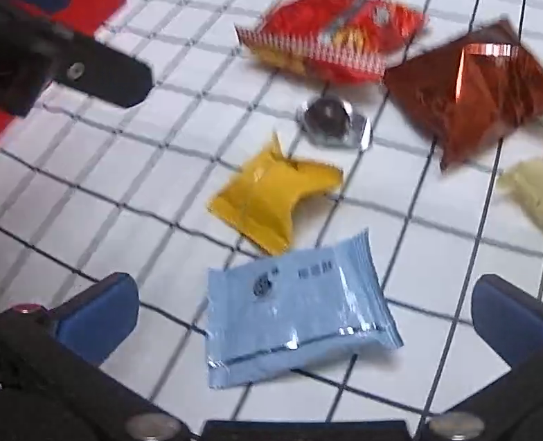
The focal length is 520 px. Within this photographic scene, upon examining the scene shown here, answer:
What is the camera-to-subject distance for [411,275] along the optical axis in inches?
9.65

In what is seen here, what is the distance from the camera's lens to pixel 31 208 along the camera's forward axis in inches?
11.66

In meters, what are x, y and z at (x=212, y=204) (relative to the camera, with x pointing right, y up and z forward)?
(-0.032, 0.008, 0.278)

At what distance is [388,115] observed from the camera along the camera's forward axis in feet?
0.997

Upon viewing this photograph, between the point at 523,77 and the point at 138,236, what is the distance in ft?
0.752

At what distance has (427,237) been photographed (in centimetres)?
25.5

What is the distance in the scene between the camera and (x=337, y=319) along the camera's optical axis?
0.706 ft

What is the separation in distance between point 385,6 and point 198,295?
8.52 inches

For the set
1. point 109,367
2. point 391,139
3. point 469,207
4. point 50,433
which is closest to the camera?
point 50,433

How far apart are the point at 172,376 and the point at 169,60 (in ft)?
0.747

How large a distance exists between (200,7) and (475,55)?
0.767ft

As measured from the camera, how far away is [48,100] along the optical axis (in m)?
0.350

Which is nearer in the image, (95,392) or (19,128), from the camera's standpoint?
(95,392)

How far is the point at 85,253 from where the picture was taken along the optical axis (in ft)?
0.898

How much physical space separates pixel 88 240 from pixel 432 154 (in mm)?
201

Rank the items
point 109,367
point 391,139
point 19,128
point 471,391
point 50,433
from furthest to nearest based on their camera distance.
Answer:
point 19,128, point 391,139, point 109,367, point 471,391, point 50,433

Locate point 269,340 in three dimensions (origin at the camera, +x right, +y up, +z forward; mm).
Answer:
(-1, -53, 223)

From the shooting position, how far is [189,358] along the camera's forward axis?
0.236m

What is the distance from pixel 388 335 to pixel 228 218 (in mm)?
107

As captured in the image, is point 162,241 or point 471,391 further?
point 162,241

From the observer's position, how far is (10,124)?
339mm

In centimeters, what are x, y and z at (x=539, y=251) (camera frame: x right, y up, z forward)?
(13.7, -1.9, 24.1)

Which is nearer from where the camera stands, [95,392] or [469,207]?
[95,392]
